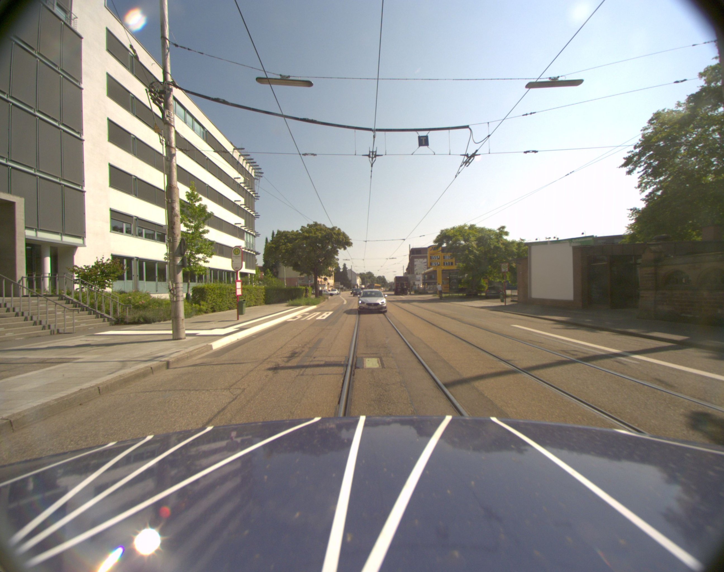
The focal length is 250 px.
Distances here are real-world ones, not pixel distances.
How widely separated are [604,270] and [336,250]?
2781cm

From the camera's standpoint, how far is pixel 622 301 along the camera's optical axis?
1261 centimetres

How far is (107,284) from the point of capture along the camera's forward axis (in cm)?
1315

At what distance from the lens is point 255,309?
2016cm

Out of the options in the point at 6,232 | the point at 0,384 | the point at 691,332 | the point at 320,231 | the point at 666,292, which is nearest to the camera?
the point at 0,384

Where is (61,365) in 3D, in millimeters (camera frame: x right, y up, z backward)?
(-6887, -1742, -5799)

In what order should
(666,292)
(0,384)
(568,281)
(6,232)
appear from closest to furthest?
(0,384) → (666,292) → (6,232) → (568,281)

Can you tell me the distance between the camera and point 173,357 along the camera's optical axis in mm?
6426

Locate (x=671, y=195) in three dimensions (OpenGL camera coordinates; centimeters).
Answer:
(2209, 667, -1825)

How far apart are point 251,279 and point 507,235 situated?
3206 cm

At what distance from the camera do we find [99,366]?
564 cm

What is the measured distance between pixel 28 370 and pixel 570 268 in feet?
69.7

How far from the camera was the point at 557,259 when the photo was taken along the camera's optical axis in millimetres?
15694

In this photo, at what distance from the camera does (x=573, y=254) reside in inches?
560

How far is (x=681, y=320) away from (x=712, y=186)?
628 inches

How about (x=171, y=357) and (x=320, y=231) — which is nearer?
(x=171, y=357)

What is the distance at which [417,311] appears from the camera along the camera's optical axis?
1699 centimetres

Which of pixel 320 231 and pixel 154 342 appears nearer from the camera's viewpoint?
pixel 154 342

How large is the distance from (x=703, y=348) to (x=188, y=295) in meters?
31.6

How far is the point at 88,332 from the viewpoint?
32.1ft

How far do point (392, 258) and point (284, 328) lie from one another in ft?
157

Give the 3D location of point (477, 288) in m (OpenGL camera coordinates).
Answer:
(15.32, 0.08, -34.26)

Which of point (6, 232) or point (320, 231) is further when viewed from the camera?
point (320, 231)
